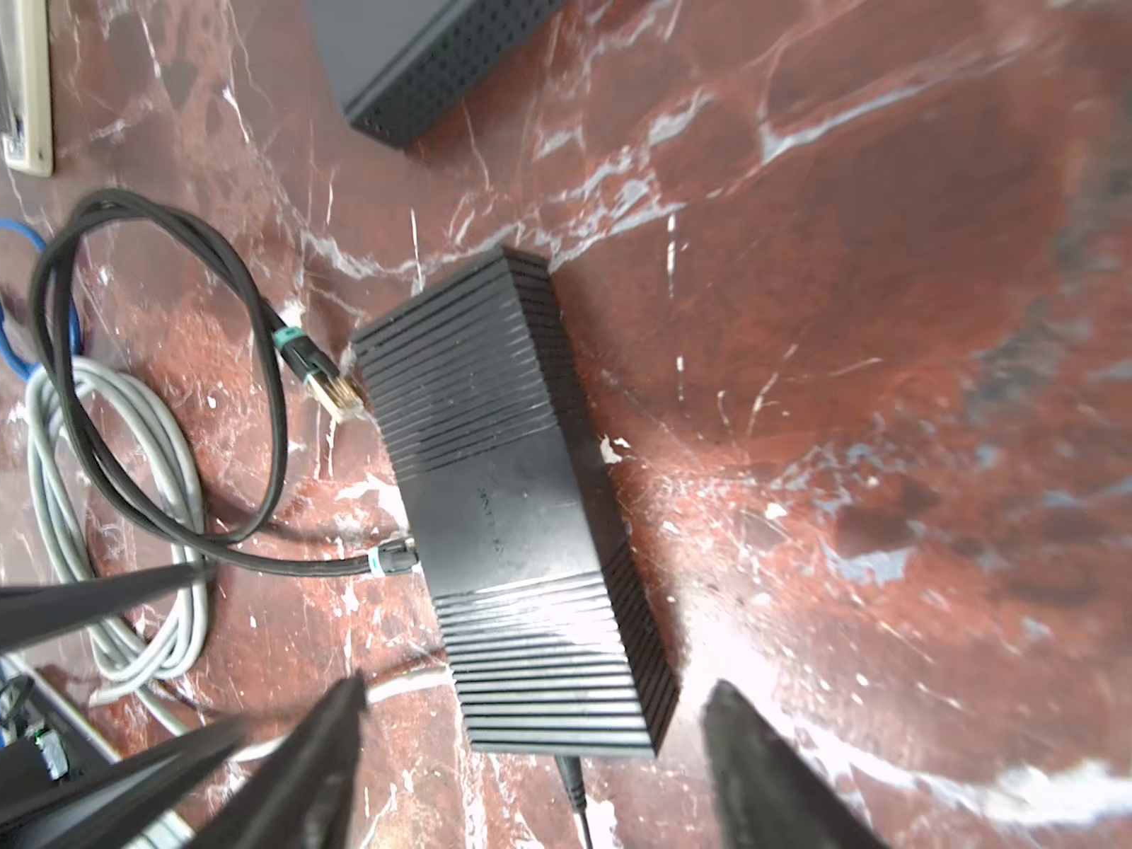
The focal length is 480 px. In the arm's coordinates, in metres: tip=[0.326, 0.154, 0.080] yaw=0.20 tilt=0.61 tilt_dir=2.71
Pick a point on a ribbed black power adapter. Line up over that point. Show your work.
Ribbed black power adapter: pixel (565, 682)
Spot straight below the gripper: (602, 601)
Offset right in the picture: about -0.010 m
Offset up in the picture: about -0.026 m
Picture right, in the arm's axes = (cos(yaw), sin(yaw)) = (cos(0.20), sin(0.20)) = (0.980, 0.199)
Picture up, in the arm's axes = (-sin(yaw), cos(yaw)) = (-0.199, 0.980)
Move = offset right * picture right + offset up * picture up = -0.010 * (0.980, 0.199) + (-0.026) * (-0.199, 0.980) = (-0.005, -0.027) m
Goal = tip + move = (0.326, 0.154) + (-0.005, -0.027) = (0.321, 0.127) m
Length of the move = sqrt((-0.005)^2 + (-0.027)^2) = 0.027 m
Lined up to begin with (within 0.02 m)? 0.027 >= 0.02, so no
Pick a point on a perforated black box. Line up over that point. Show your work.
Perforated black box: pixel (405, 54)
Spot straight below the gripper: (602, 601)
Offset right in the picture: about -0.066 m
Offset up in the picture: about 0.149 m
Picture right, in the arm's axes = (cos(yaw), sin(yaw)) = (cos(0.20), sin(0.20)) = (0.980, 0.199)
Picture up, in the arm's axes = (-sin(yaw), cos(yaw)) = (-0.199, 0.980)
Move = offset right * picture right + offset up * picture up = -0.066 * (0.980, 0.199) + 0.149 * (-0.199, 0.980) = (-0.094, 0.133) m
Goal = tip + move = (0.326, 0.154) + (-0.094, 0.133) = (0.232, 0.287) m
Length of the move = sqrt((-0.094)^2 + 0.133^2) = 0.163 m
Lined up to begin with (within 0.02 m)? 0.163 >= 0.02, so no
